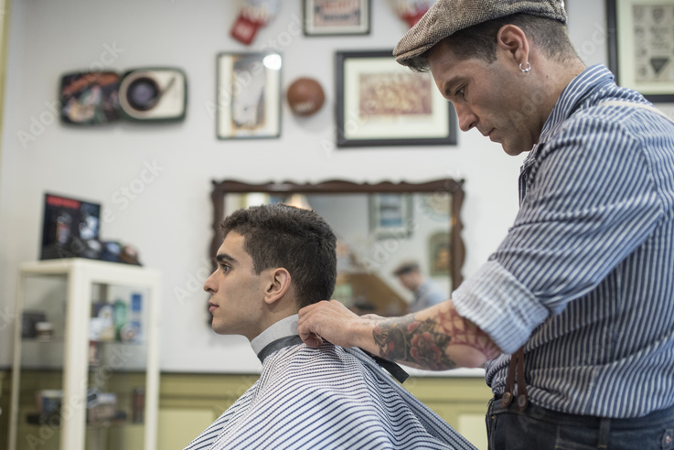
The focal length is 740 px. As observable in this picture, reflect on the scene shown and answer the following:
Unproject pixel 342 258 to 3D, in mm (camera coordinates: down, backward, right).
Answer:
(174, -3855, 28)

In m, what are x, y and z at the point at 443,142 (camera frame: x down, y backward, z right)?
(-0.44, -3.96, 0.56)

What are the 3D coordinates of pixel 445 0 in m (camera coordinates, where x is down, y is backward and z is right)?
(-0.37, -1.23, 0.18)

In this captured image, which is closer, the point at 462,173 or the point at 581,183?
the point at 581,183

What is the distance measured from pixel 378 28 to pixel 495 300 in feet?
10.8

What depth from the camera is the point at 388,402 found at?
1.43 metres

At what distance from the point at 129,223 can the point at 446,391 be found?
191 cm

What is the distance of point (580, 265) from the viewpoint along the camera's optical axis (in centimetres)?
100

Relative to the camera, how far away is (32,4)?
4181mm

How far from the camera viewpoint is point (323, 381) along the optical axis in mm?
1327

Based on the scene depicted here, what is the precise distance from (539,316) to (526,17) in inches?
19.5

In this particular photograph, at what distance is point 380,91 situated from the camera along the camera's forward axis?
402 centimetres

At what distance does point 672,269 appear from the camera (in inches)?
42.2

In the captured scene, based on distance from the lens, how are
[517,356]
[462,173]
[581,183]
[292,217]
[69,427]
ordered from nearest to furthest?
[581,183] → [517,356] → [292,217] → [69,427] → [462,173]

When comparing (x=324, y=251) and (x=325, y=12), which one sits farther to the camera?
(x=325, y=12)

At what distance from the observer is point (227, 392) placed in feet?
12.5

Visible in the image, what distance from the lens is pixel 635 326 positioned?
107cm

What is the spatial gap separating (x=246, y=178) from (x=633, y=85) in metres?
2.08

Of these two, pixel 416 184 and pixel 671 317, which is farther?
pixel 416 184

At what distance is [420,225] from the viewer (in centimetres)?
388

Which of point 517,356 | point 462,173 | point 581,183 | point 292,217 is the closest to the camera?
point 581,183

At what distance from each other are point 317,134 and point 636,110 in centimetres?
300

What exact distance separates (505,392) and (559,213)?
1.19ft
